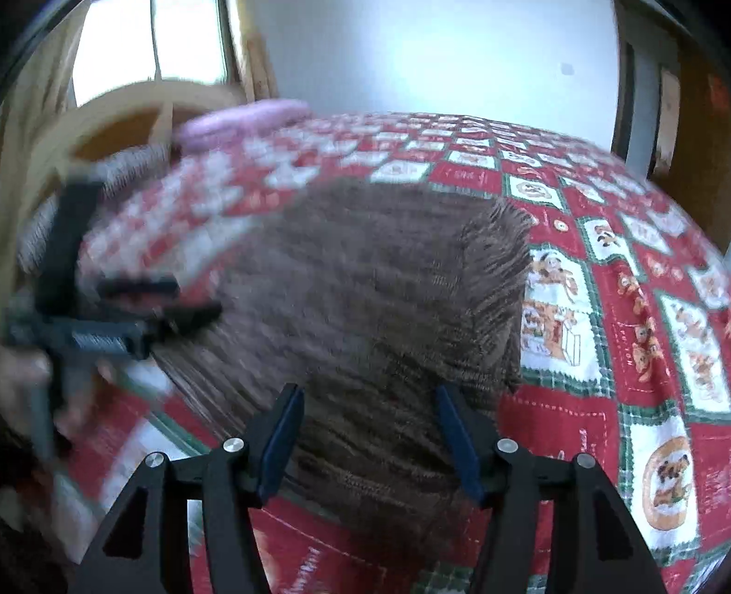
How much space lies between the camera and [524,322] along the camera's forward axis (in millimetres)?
163

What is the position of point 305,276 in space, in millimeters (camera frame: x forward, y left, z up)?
(185, 40, 14)

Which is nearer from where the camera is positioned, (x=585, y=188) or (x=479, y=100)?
(x=585, y=188)

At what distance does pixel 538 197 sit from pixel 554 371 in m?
0.267

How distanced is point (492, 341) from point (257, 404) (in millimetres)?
127

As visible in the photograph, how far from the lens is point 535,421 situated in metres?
0.114

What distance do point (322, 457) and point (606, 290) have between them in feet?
0.801

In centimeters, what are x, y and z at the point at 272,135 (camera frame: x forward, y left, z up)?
(91.1, 34.9, 61.4)

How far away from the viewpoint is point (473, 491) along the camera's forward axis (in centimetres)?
6.0

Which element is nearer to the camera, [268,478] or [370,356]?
[268,478]

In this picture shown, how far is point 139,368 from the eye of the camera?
0.537ft

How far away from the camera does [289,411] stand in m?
0.091

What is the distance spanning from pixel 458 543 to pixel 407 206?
242 millimetres

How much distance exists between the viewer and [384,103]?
1727mm

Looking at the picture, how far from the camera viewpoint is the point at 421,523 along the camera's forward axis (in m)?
0.085

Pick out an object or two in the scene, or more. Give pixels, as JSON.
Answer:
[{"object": "tan headboard", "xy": [133, 121]}]

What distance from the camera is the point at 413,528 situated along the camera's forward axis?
0.274ft

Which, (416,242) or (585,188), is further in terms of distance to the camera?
(585,188)
